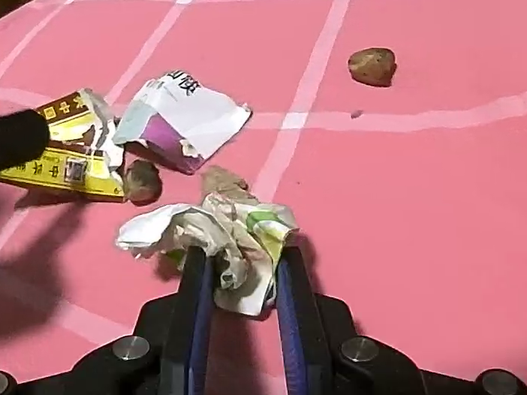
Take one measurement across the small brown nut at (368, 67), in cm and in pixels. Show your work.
Physical size: about 2.0 cm
Edges: (347, 67), (397, 67)
Size in the image = 397 - 347 = 50 px
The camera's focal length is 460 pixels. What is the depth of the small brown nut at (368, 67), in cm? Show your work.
Distance = focal length * physical size / size in the image = 460 * 2.0 / 50 = 18.4 cm
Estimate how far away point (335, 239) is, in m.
0.133
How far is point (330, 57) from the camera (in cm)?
20.5
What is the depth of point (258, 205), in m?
0.123
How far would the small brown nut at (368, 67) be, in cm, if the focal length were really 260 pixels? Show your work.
Distance = focal length * physical size / size in the image = 260 * 2.0 / 50 = 10.4 cm
